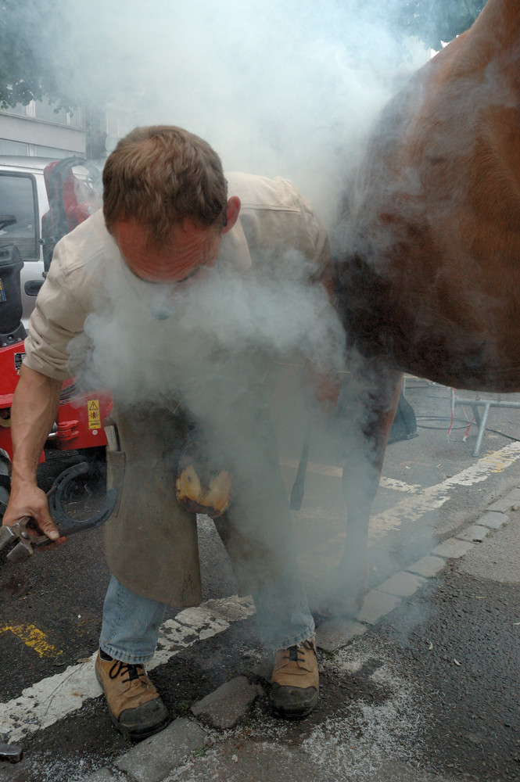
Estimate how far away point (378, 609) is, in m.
2.553
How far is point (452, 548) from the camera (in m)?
3.221
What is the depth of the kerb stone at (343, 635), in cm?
235.2
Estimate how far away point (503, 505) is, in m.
3.912
